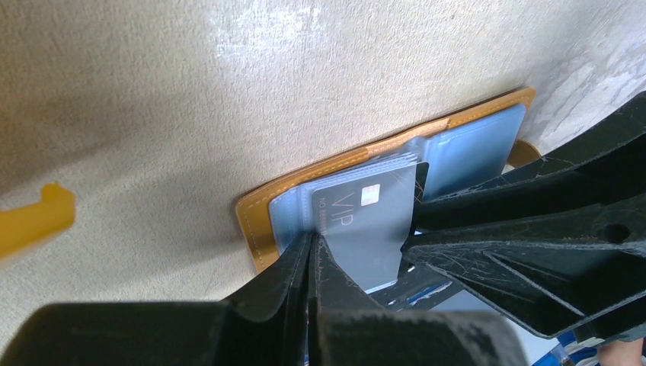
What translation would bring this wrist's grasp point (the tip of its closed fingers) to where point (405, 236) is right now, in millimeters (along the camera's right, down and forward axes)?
(50, 3, 28)

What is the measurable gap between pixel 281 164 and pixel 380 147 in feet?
0.142

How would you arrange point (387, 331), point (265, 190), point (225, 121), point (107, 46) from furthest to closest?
point (265, 190) > point (225, 121) > point (107, 46) > point (387, 331)

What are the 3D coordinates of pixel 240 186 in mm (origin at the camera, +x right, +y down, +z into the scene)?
(-32, 0, 118)

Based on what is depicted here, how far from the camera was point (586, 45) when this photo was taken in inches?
6.85

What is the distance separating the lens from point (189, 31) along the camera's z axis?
7.8 cm

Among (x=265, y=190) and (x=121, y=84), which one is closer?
(x=121, y=84)

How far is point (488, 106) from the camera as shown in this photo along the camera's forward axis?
0.156 metres

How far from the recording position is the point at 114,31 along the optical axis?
0.234 ft

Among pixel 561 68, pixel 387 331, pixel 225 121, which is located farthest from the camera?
pixel 561 68

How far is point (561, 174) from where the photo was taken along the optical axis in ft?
0.478

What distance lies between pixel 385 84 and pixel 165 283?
116 mm

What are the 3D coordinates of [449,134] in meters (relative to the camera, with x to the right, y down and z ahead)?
(0.056, -0.024, 0.150)

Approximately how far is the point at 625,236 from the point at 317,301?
0.119 meters

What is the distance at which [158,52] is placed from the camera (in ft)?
0.255

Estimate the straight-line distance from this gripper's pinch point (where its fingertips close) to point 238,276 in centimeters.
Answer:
3.9

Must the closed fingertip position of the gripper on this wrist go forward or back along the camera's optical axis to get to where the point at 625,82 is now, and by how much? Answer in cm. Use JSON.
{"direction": "forward", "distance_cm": 8.6}

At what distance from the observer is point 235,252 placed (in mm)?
140

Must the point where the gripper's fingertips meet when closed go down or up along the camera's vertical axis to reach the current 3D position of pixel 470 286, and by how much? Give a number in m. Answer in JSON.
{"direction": "down", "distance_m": 0.024}

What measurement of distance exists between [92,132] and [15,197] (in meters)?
0.026

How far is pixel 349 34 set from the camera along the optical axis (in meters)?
0.100

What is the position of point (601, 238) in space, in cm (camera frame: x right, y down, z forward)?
(10.2, 1.9, 12.1)

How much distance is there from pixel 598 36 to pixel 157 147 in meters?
0.222

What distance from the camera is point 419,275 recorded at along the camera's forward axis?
0.878ft

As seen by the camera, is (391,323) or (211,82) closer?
(391,323)
